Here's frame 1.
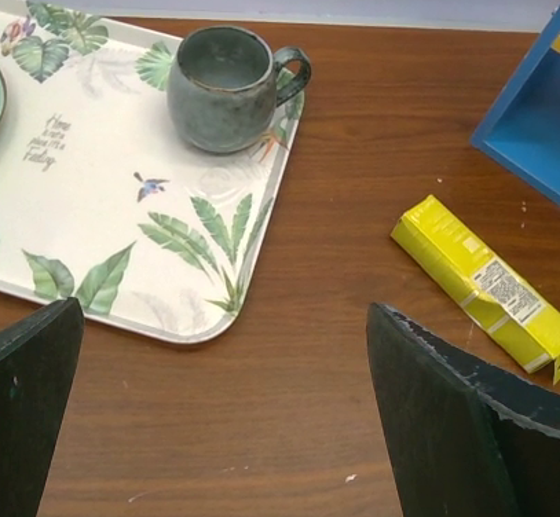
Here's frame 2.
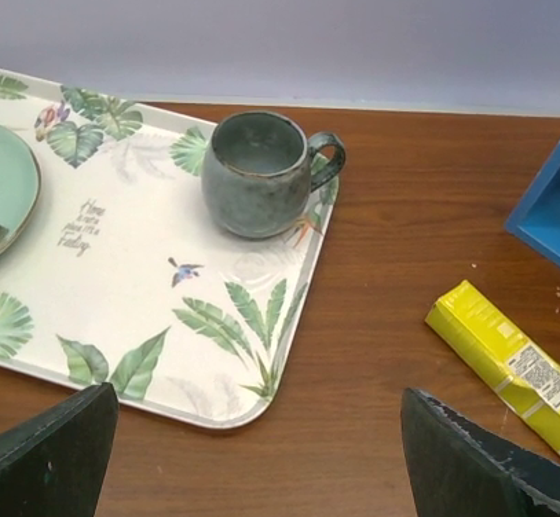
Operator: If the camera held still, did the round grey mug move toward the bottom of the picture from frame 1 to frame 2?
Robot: yes
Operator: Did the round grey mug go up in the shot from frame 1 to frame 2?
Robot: no
